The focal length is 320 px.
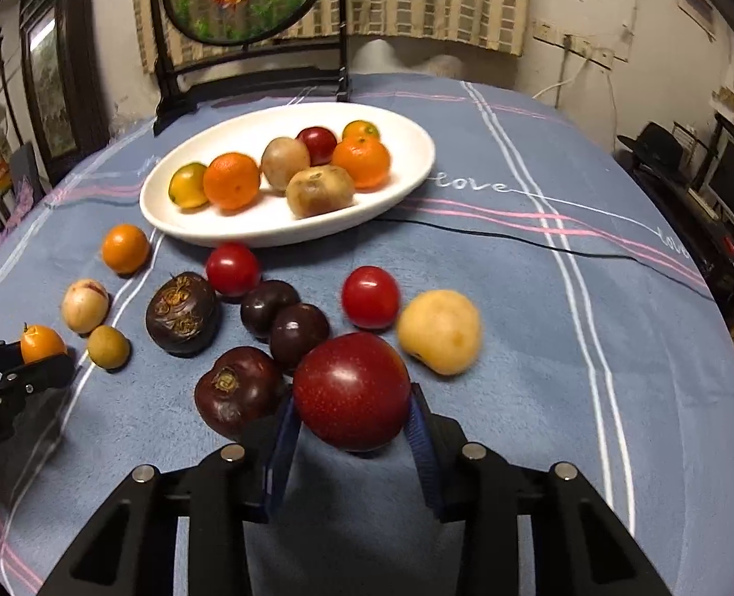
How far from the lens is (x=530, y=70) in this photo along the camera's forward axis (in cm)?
78.6

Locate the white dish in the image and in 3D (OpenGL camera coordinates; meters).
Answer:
(277,229), at (-0.048, 0.037, -0.161)

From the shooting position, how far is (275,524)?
9.7 centimetres

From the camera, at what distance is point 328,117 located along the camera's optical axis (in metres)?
0.315

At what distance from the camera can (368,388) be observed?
0.311ft

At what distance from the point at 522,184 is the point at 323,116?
226 mm

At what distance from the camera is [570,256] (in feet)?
0.636

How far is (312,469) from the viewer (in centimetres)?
11.4

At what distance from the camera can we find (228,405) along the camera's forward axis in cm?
11.2

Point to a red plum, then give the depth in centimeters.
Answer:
(352, 390), 9.4 centimeters

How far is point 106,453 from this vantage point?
4.17 inches

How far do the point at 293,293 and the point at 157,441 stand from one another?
10.2 centimetres

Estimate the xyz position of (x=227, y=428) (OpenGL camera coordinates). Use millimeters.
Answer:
(-56, -52, -110)

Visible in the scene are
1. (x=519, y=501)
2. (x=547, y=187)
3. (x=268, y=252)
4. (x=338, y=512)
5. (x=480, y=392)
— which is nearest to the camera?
(x=519, y=501)

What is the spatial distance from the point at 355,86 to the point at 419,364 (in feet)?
1.803

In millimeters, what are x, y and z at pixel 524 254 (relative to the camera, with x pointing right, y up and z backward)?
(107, 30, -195)

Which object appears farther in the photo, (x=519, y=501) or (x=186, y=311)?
(x=186, y=311)

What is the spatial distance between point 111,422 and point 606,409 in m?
0.266

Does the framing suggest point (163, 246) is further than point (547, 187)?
No
